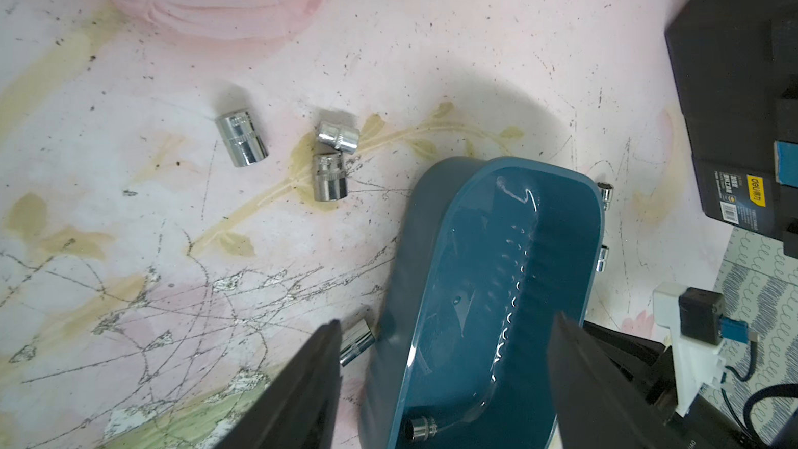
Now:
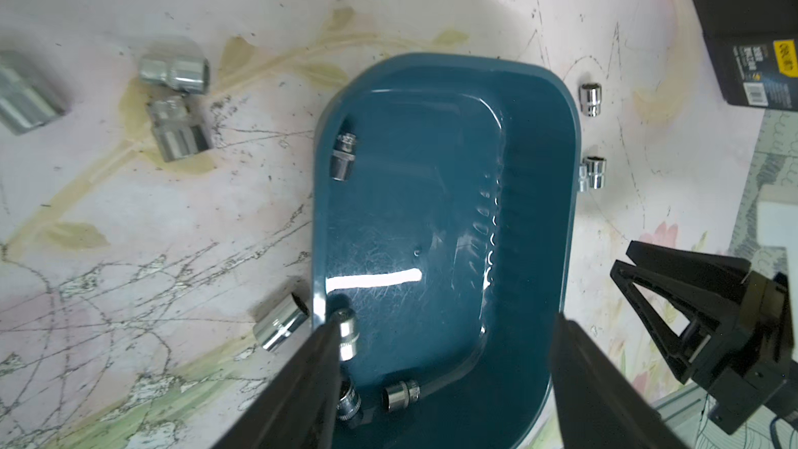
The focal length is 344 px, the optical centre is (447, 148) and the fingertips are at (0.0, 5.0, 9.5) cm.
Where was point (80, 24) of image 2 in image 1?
[287, 93]
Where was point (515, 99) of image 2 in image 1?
[555, 192]
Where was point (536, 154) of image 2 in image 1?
[563, 238]
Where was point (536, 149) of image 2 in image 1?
[564, 234]
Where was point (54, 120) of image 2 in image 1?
[260, 160]
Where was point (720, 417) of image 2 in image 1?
out of view
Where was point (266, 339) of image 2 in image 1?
[343, 355]
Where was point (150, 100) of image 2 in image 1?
[314, 152]
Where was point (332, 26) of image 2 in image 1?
[436, 114]
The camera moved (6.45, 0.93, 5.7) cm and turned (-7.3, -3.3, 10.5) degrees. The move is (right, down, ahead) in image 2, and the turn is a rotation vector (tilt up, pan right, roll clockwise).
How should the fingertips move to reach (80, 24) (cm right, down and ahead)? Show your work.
Same point in image 1: (287, 93)
Lens distortion: small
Without the rotation = (287, 93) rotated by (7.3, 3.3, -10.5) degrees = (296, 78)
Parallax in x = 296 − 80 = 216 px
Pixels from centre = 296 − 447 = -151 px
Depth = (focal length × move right − pixels from centre × move ahead) / parallax = (344 × 6.45 − (-151) × 5.7) / 216 = (2218.8 − (-860.7)) / 216 = 3079.5 / 216 = 14.3 cm
Right of the camera ≈ -15.3 cm
Down from the camera ≈ -4.8 cm
Offset = (right, down, depth) − fingertips = (-15.3, -4.8, 14.3) − (0.0, 5.0, 9.5) = (-15.3, -9.8, 4.8) cm
Would the fingertips close on that exact spot? no
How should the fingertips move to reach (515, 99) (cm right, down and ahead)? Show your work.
Same point in image 1: (555, 192)
Lens distortion: small
Without the rotation = (555, 192) rotated by (7.3, 3.3, -10.5) degrees = (579, 126)
Parallax in x = 579 − 515 = 64 px
Pixels from centre = 579 − 447 = 132 px
Depth = (focal length × move right − pixels from centre × move ahead) / parallax = (344 × 6.45 − 132 × 5.7) / 64 = (2218.8 − 752.4) / 64 = 1466.4 / 64 = 22.9 cm
Right of the camera ≈ 4.5 cm
Down from the camera ≈ -3.1 cm
Offset = (right, down, depth) − fingertips = (4.5, -3.1, 22.9) − (0.0, 5.0, 9.5) = (4.5, -8.1, 13.4) cm
Would the fingertips close on that exact spot? no
